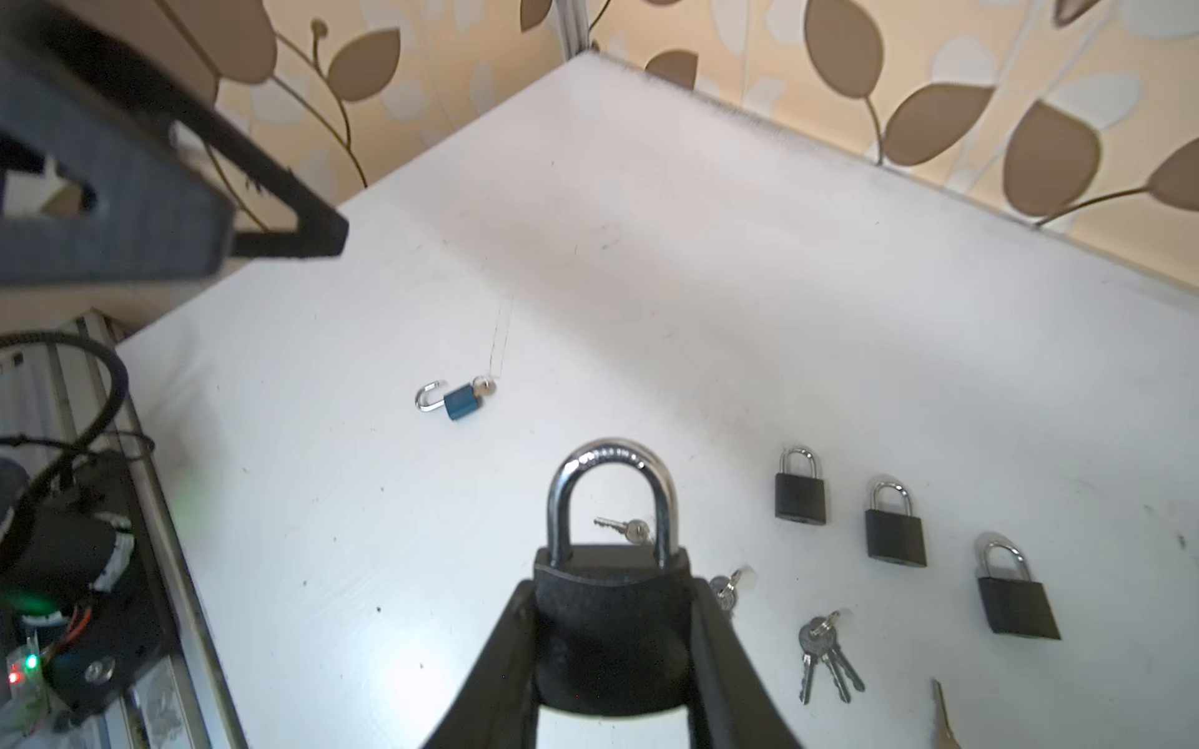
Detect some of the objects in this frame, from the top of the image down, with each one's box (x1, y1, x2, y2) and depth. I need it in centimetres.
1. blue padlock: [415, 376, 495, 421], 35.8 cm
2. silver key: [799, 611, 866, 704], 25.6 cm

